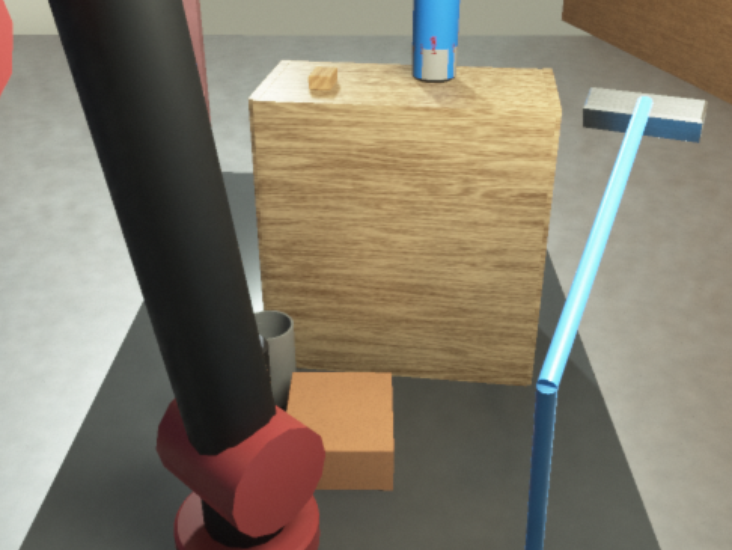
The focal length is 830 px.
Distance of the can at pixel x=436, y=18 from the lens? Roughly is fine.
93 centimetres

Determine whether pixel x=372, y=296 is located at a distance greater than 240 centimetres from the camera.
no

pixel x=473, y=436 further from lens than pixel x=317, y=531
yes

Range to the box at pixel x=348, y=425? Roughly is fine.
89 centimetres

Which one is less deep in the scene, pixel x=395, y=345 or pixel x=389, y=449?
pixel x=389, y=449

